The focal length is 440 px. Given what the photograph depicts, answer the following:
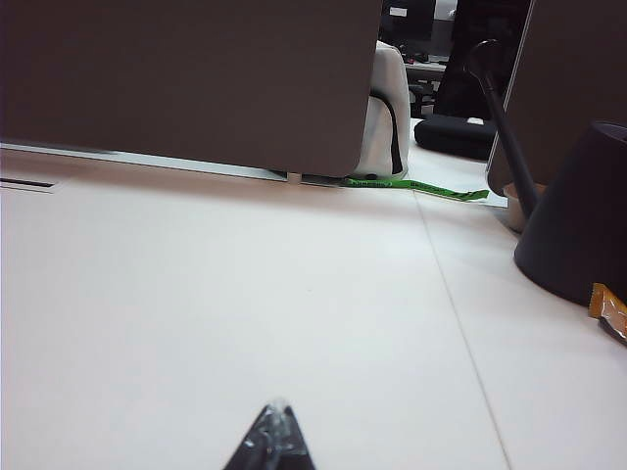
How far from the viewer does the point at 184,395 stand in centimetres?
30.6

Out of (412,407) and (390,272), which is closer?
(412,407)

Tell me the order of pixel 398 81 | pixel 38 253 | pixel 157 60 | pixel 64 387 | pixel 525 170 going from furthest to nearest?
pixel 398 81
pixel 157 60
pixel 525 170
pixel 38 253
pixel 64 387

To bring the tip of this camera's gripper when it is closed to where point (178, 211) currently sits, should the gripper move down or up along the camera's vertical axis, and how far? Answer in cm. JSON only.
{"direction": "up", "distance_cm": 6.5}

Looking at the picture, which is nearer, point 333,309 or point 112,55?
point 333,309

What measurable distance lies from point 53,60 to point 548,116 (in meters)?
0.728

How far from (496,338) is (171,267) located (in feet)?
1.041

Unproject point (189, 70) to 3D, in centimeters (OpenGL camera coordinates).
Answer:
(-18.8, 23.7, -64.8)

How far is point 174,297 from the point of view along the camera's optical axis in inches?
16.05

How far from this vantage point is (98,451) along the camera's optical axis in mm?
261

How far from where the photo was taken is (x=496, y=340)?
0.399m

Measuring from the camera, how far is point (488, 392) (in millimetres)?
338

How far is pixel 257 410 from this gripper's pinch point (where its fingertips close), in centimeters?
22.2

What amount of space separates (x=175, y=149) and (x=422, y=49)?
347.6cm

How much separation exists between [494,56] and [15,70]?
69.7 cm

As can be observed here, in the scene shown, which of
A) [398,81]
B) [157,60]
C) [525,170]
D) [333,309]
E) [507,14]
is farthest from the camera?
[507,14]

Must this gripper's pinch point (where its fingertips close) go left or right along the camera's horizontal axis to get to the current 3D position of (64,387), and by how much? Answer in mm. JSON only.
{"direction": "left", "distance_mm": 163}

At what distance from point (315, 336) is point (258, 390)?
0.077 metres

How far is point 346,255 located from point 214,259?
150 mm

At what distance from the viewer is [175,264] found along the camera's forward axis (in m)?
0.458

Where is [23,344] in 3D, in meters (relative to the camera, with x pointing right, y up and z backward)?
(-0.221, -0.082, -0.333)

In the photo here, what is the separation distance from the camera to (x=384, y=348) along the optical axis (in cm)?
37.2

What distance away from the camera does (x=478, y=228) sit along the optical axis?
2.060 feet

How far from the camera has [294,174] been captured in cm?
71.7

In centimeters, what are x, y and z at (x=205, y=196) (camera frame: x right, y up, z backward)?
(-16.1, 5.3, -63.1)

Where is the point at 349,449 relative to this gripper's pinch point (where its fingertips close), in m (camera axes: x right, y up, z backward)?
(0.028, -0.098, -0.183)

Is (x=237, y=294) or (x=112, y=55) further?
(x=112, y=55)
